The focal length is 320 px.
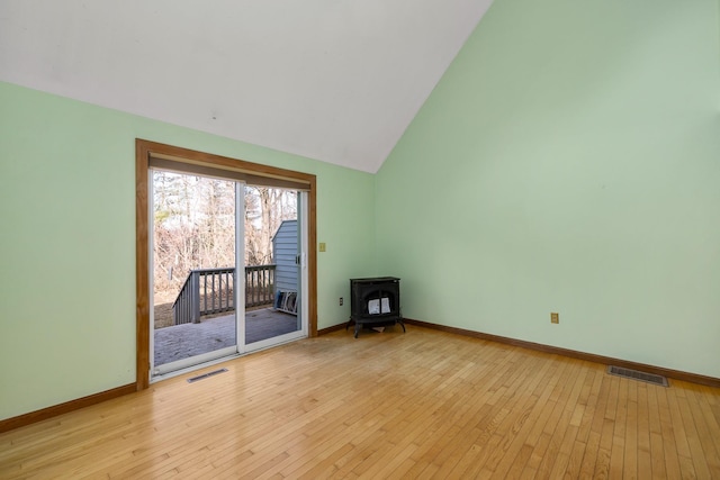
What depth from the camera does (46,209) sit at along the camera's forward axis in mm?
2293

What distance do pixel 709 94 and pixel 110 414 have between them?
5453mm

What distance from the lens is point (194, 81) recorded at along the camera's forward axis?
8.88ft

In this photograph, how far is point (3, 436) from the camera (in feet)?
6.80

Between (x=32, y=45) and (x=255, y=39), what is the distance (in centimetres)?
146

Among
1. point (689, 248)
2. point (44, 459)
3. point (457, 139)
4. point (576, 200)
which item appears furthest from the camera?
point (457, 139)

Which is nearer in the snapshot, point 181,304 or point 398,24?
point 398,24

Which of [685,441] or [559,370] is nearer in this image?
[685,441]

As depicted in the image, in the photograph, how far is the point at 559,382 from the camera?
2807 millimetres

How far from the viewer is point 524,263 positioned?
3.66 meters

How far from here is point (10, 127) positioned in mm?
2150

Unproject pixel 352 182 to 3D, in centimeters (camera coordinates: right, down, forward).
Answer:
(-11, -85, 472)

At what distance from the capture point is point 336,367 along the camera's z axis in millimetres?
3201

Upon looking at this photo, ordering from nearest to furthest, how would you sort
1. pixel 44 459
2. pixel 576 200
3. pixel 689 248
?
pixel 44 459 → pixel 689 248 → pixel 576 200

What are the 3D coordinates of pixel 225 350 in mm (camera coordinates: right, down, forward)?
(-1478, 1212, 3494)

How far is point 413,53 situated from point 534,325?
3.41m

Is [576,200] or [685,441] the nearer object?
[685,441]

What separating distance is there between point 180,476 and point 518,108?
4.41 m

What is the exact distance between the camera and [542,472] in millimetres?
1729

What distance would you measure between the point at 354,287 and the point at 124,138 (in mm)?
2866

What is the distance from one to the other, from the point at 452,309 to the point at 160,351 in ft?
11.8

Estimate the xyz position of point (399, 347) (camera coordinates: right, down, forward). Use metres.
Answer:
(0.47, 1.27, 3.74)

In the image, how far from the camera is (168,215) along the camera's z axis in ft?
10.7
